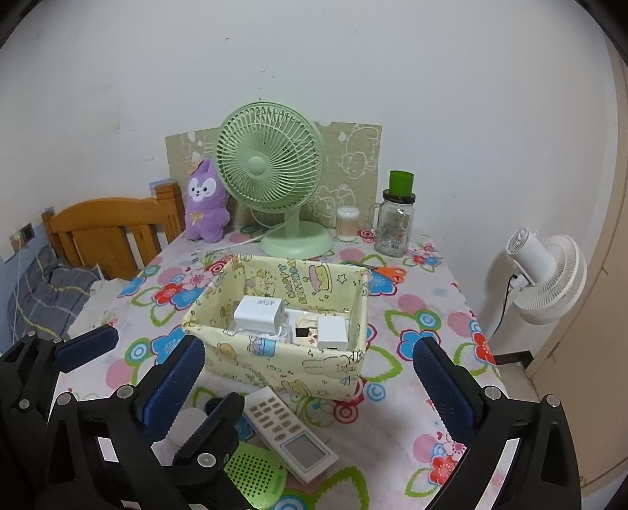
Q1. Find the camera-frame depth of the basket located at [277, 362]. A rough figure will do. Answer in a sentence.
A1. The basket located at [277, 362] sits about 23 cm away.

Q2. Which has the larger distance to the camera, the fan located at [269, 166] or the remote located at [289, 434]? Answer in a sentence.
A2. It would be the fan.

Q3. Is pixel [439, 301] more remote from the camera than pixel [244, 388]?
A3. yes

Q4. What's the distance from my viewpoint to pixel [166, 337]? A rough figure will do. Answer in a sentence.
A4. The depth is 34 cm.

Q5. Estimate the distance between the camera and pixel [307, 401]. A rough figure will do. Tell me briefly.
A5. 27 cm or so.

